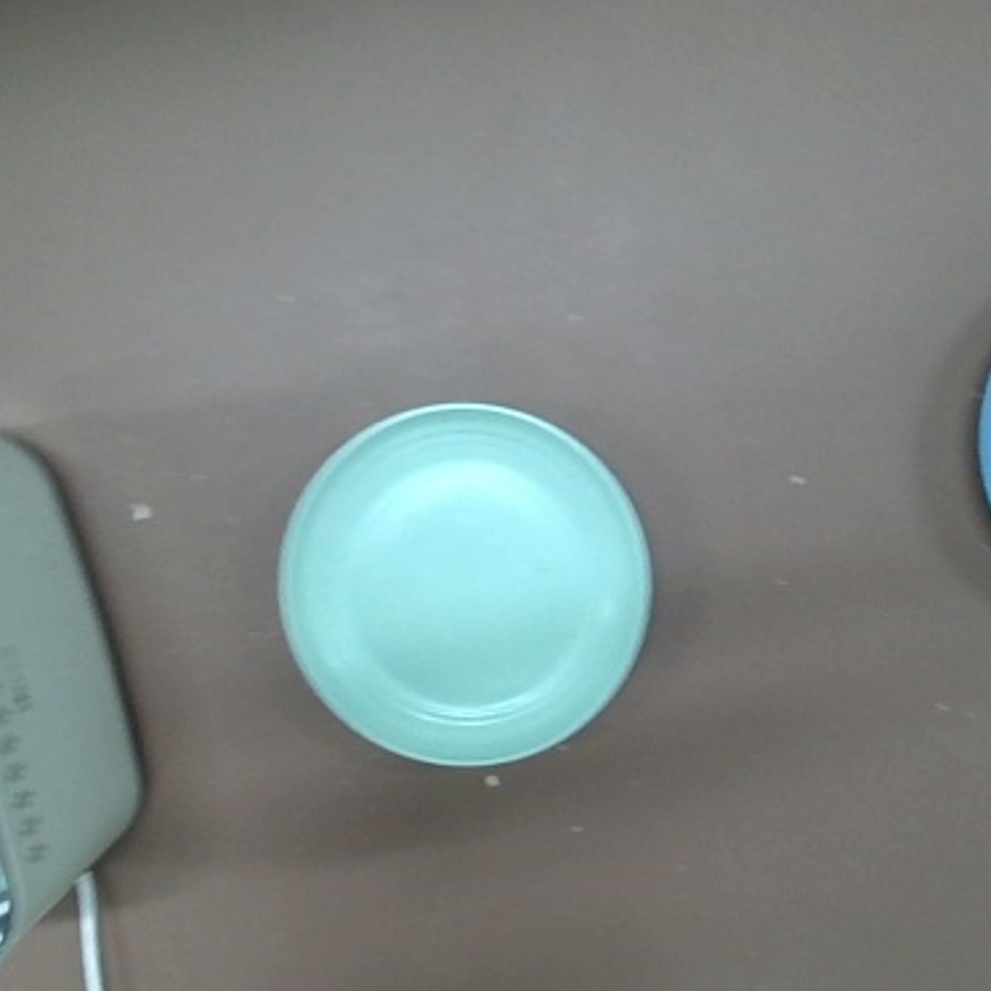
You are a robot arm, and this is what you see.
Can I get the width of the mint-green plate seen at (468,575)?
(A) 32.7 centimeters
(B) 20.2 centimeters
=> B
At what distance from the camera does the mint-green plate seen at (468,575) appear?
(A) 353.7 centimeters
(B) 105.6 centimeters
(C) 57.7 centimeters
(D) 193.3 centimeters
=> C
